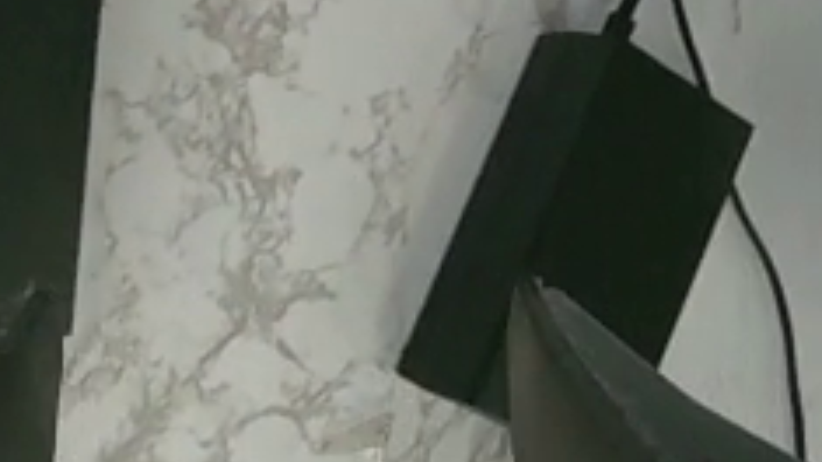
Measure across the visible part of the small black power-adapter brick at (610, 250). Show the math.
Real size ≈ 6.4 cm
Edge pixels: (475, 192), (690, 284)
Apparent size = √((690 - 475)² + (284 - 192)²) = 234 px
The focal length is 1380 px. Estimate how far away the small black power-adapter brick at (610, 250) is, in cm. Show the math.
Depth = focal length × real size / apparent size = 1380 × 6.4 / 234 = 37.7 cm
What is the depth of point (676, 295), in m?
0.376
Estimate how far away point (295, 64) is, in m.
0.354
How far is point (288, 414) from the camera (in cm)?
36.3
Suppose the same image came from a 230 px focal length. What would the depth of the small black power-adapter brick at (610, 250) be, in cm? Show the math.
Depth = focal length × real size / apparent size = 230 × 6.4 / 234 = 6.3 cm
